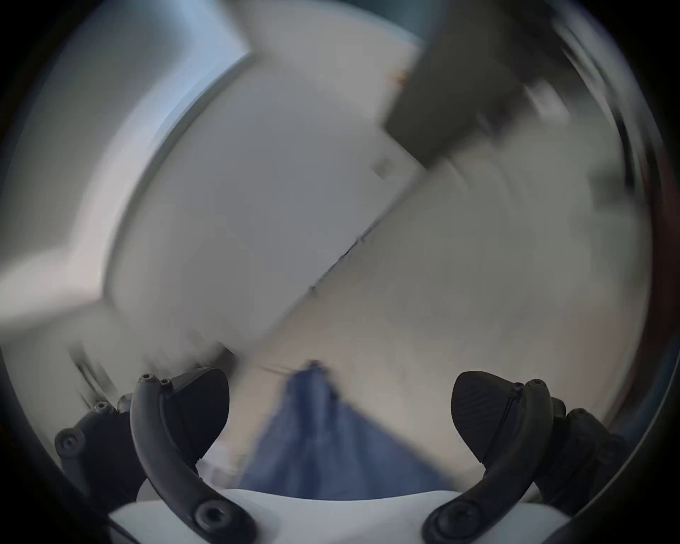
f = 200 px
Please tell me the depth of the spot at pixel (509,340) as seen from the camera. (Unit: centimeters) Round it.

Around 18 cm.

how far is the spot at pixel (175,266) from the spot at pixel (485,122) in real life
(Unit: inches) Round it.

Straight line: 91 in.

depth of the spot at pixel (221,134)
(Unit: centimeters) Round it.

Approximately 120 cm.

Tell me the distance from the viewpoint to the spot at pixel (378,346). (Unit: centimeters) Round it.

That's 39 cm.

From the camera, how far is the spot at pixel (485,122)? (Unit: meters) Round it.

The spot at pixel (485,122) sits about 0.60 m away.

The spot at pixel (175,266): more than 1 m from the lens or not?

yep

